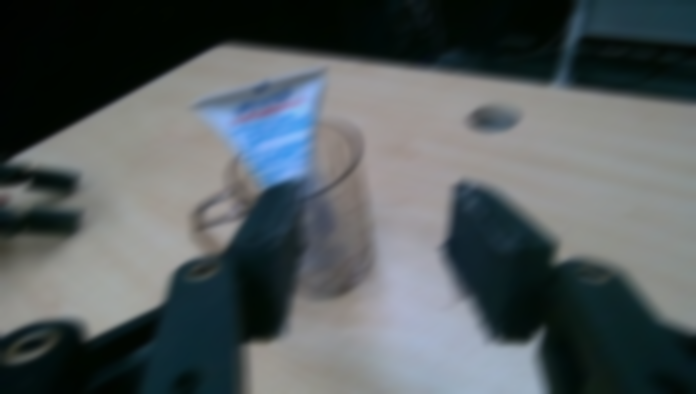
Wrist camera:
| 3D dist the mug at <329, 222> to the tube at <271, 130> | 5.9 centimeters |
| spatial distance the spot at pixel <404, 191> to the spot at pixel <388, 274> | 8.7 centimeters |
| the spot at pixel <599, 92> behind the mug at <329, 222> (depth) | 17.7 centimeters |
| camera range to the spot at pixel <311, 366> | 21.8 centimeters |
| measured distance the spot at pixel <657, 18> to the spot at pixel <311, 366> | 168.1 centimeters |
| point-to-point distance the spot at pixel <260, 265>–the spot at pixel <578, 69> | 199.3 centimeters |
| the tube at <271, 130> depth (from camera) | 17.1 centimeters |
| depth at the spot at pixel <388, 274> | 25.7 centimeters |
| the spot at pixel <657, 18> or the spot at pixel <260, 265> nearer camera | the spot at pixel <260, 265> |
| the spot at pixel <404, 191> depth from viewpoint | 31.5 centimeters |
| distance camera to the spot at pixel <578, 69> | 163.3 centimeters |
